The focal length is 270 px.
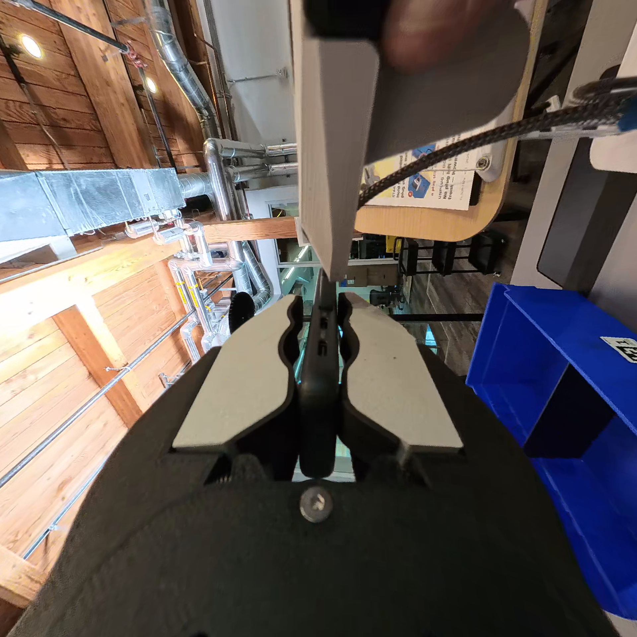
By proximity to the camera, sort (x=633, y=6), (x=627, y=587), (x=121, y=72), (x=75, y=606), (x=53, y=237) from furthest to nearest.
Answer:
(x=121, y=72) > (x=53, y=237) > (x=633, y=6) > (x=627, y=587) > (x=75, y=606)

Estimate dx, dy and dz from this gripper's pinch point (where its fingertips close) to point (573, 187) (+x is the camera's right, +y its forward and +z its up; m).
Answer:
(0.354, 0.229, 0.171)

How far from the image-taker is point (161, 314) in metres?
3.25

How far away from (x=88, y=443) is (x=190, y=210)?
2.66 m

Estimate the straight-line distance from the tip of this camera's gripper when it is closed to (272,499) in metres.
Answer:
0.10

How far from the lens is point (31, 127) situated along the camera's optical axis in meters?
1.99

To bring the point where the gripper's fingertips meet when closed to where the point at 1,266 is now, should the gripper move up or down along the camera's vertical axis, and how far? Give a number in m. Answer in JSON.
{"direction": "up", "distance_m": 0.336}

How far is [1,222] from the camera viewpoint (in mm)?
1188

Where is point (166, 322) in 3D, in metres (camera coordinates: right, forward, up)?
(-1.901, 3.332, -0.052)

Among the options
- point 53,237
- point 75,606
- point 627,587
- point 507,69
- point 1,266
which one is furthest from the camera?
point 1,266

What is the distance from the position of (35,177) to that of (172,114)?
286.4cm

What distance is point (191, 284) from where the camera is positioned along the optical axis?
2.90 metres

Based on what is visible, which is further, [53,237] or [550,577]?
[53,237]

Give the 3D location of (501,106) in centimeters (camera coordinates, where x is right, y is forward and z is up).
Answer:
(4.9, 7.2, 5.7)

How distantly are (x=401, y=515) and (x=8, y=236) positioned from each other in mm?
1881

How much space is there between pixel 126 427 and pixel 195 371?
11.487ft

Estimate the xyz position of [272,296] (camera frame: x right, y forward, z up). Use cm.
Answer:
(-77.9, 453.1, 38.0)

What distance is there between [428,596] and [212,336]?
11.260ft

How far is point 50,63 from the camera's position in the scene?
6.932ft

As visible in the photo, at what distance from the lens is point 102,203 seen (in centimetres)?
165.3

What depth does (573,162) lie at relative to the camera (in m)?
0.37

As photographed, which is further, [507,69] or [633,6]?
[633,6]

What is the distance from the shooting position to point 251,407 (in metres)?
0.07

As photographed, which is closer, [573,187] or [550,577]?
[550,577]

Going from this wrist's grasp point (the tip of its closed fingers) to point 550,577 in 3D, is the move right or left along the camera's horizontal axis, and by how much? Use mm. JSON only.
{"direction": "right", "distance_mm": 37}

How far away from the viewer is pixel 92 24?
2133 millimetres
